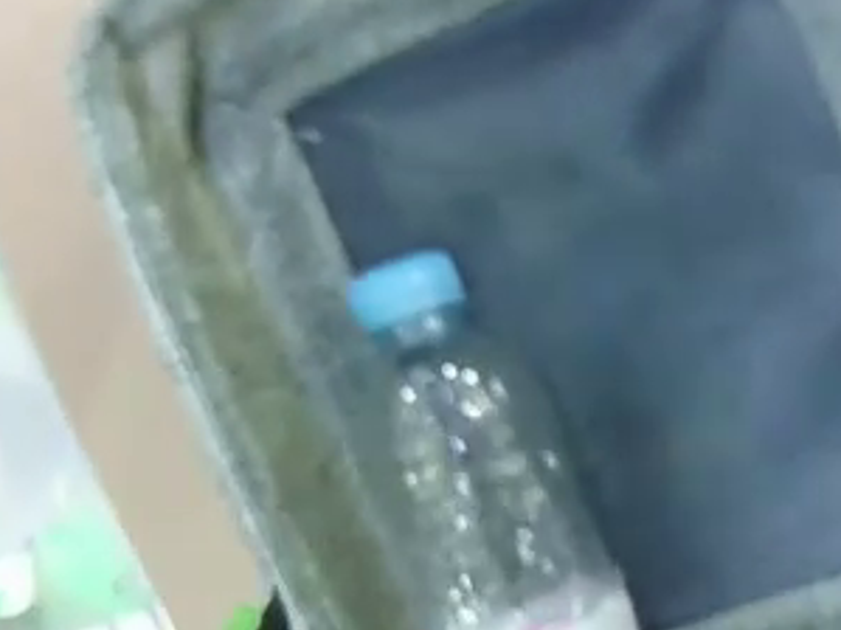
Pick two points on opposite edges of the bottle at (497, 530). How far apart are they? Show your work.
Physical size ≈ 4.8 cm
Edge pixels: (421, 557), (581, 502)
Apparent size = √((581 - 421)² + (557 - 502)²) = 169 px
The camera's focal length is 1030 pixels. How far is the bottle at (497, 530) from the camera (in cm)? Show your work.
Distance = focal length × physical size / apparent size = 1030 × 4.8 / 169 = 29.3 cm
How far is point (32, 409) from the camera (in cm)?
50.3
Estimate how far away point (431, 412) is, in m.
0.29
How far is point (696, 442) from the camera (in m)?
0.32
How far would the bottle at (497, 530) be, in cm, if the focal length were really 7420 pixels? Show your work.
Distance = focal length × physical size / apparent size = 7420 × 4.8 / 169 = 210.7 cm
